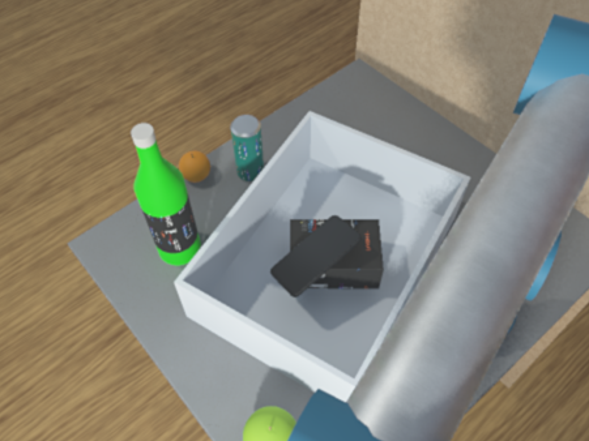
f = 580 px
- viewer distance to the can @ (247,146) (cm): 101.5
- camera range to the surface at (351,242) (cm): 90.3
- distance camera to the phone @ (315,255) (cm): 91.0
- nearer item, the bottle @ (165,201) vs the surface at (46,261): bottle @ (165,201)
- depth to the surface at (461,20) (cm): 101.3
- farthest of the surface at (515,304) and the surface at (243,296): surface at (243,296)
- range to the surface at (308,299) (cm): 96.4
